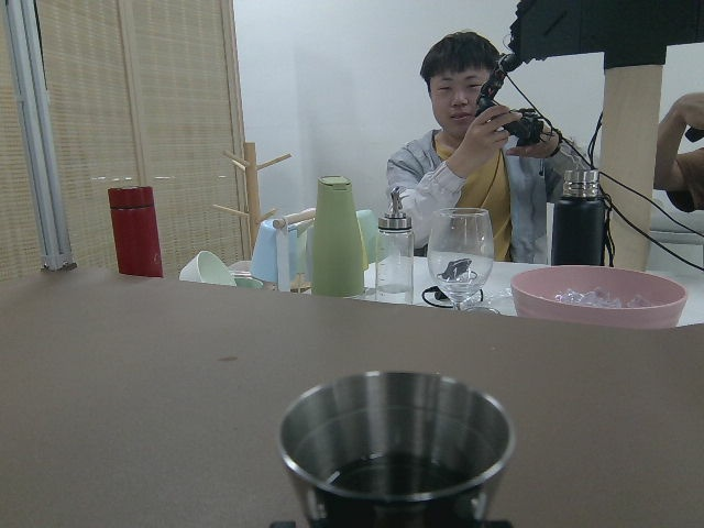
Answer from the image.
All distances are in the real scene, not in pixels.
- point-to-point distance point <105, 497>–point <142, 136>: 1.51m
- distance from camera to point <105, 497>: 0.26m
- shallower of point <614, 278> and point <150, 496>: point <150, 496>
- point <179, 173> depth estimate: 1.72m
- point <142, 136> z-depth: 1.58m
- point <179, 173> / point <150, 496> distance: 1.60m
- point <154, 144> depth (from camera): 1.62m
